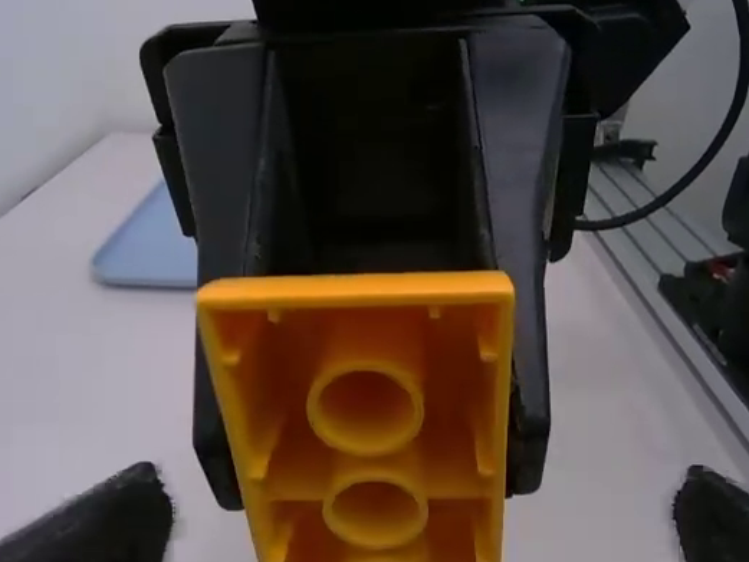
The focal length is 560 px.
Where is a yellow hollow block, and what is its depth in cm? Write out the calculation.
Location: (364, 384)
Endpoints: (232, 452), (505, 452)
Size in the image = 505 - 232 = 273 px
True size: about 3.2 cm
Distance = focal length * true size / size in the image = 560 * 3.2 / 273 = 6.6 cm
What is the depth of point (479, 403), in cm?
6.9
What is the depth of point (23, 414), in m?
0.381
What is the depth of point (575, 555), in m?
0.330
